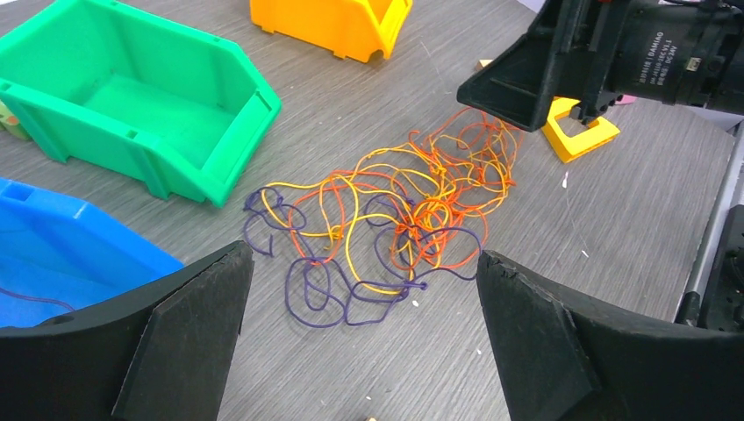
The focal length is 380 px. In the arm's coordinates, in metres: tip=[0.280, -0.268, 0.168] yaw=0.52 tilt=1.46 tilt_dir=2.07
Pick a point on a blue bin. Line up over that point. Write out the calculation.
Blue bin: pixel (75, 259)
Spot straight below the gripper: (331, 353)
Error right in the image ≈ -0.165 m
Error up in the image ≈ 0.038 m
Image right, in the arm's axes = (cos(yaw), sin(yaw)) = (cos(0.52), sin(0.52)) = (0.868, 0.497)
Image up, in the arm's axes = (-sin(yaw), cos(yaw)) = (-0.497, 0.868)
Move = error right · image right + error up · image up = -0.165 · (0.868, 0.497) + 0.038 · (-0.497, 0.868) = (-0.162, -0.049) m
Target = tip + move = (0.280, -0.268) + (-0.162, -0.049) = (0.118, -0.317) m
Distance to move = √((-0.162)² + (-0.049)²) = 0.169 m
Lined up before moving (within 0.02 m)? 0.169 ≥ 0.02, so no
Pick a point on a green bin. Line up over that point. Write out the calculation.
Green bin: pixel (138, 96)
Spot straight below the gripper: (331, 353)
Error right in the image ≈ -0.198 m
Error up in the image ≈ 0.224 m
Image right, in the arm's axes = (cos(yaw), sin(yaw)) = (cos(0.52), sin(0.52)) = (0.868, 0.497)
Image up, in the arm's axes = (-sin(yaw), cos(yaw)) = (-0.497, 0.868)
Move = error right · image right + error up · image up = -0.198 · (0.868, 0.497) + 0.224 · (-0.497, 0.868) = (-0.283, 0.096) m
Target = tip + move = (0.280, -0.268) + (-0.283, 0.096) = (-0.003, -0.172) m
Distance to move = √((-0.283)² + 0.096²) = 0.299 m
Lined up before moving (within 0.02 m)? 0.299 ≥ 0.02, so no
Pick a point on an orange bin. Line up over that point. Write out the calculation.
Orange bin: pixel (352, 26)
Spot straight below the gripper: (331, 353)
Error right in the image ≈ 0.000 m
Error up in the image ≈ 0.325 m
Image right, in the arm's axes = (cos(yaw), sin(yaw)) = (cos(0.52), sin(0.52)) = (0.868, 0.497)
Image up, in the arm's axes = (-sin(yaw), cos(yaw)) = (-0.497, 0.868)
Move = error right · image right + error up · image up = 0.000 · (0.868, 0.497) + 0.325 · (-0.497, 0.868) = (-0.162, 0.282) m
Target = tip + move = (0.280, -0.268) + (-0.162, 0.282) = (0.118, 0.014) m
Distance to move = √((-0.162)² + 0.282²) = 0.325 m
Lined up before moving (within 0.02 m)? 0.325 ≥ 0.02, so no
